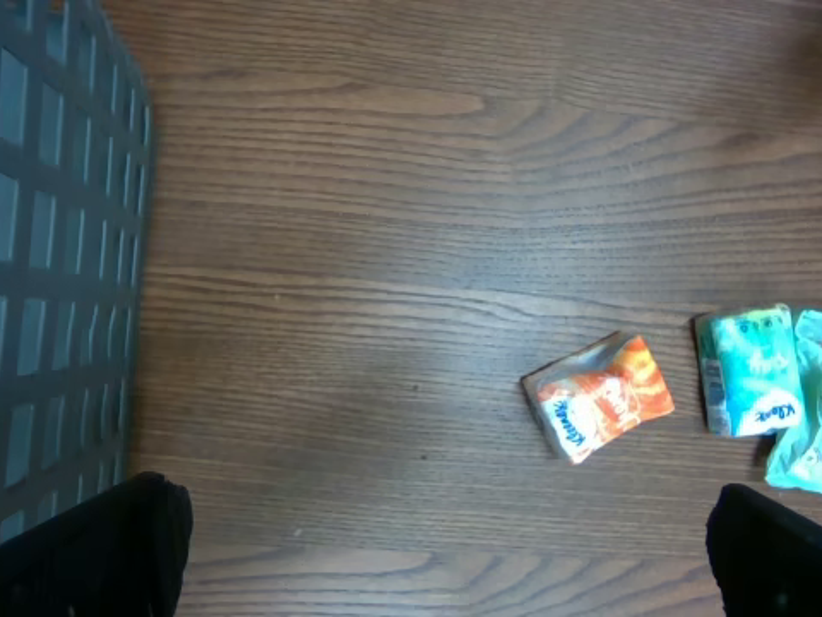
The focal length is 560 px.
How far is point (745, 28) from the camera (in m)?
0.371
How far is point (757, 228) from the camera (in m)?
0.366
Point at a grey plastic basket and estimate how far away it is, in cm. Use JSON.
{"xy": [21, 95], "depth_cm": 17.2}
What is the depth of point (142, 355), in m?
0.324
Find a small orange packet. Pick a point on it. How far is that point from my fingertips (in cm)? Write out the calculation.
Where the fingertips would meet: pixel (439, 506), depth ≈ 9.5 cm
Small orange packet: pixel (600, 391), depth ≈ 31.7 cm
Ahead = object depth − fingertip depth = 31.7 − 9.5 = 22.2 cm
Right of the fingertips ≈ 8.9 cm
Down from the fingertips ≈ 1.3 cm
Straight-line distance = √(ahead² + right² + down²) = √(22.2² + 8.9² + 1.3²) = 24.0 cm
